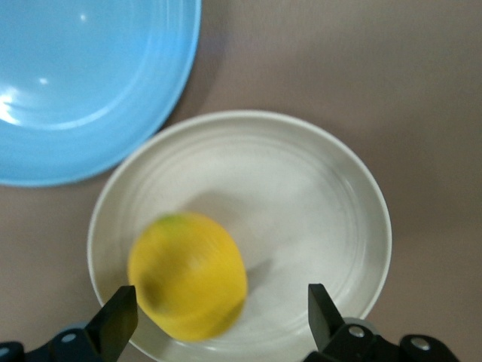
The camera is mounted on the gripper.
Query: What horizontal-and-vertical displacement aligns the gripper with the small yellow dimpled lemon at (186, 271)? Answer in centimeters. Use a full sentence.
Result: Pointing the fingers straight at the small yellow dimpled lemon at (186, 271) calls for a shift of 2.1cm to the left and 1.0cm up.
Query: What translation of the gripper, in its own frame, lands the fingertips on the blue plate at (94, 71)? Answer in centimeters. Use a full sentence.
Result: The gripper should go 7.8cm to the left, 12.4cm up and 2.5cm forward.
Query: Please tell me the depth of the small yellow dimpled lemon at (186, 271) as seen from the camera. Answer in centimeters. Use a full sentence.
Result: The range from the camera to the small yellow dimpled lemon at (186, 271) is 16.2cm.
